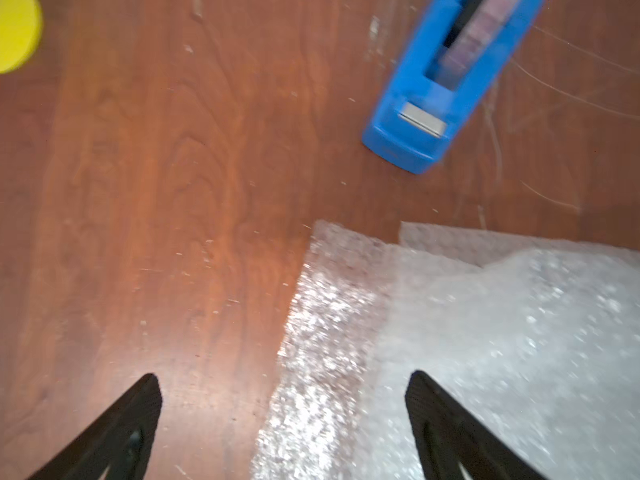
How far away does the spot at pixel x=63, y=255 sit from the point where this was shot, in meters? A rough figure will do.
The range from the camera to the spot at pixel x=63, y=255 is 0.18m.
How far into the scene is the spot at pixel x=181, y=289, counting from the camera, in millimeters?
The distance between the lens and the spot at pixel x=181, y=289 is 185mm.
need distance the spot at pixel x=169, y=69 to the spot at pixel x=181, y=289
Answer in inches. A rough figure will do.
Going straight from the spot at pixel x=169, y=69 to the spot at pixel x=181, y=289 covers 6in.
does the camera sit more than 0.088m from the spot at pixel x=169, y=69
Yes
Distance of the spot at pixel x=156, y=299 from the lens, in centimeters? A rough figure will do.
The camera is separated from the spot at pixel x=156, y=299 by 18cm.
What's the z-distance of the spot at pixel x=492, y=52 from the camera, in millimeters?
In this image, the depth of the spot at pixel x=492, y=52 is roughly 162mm.
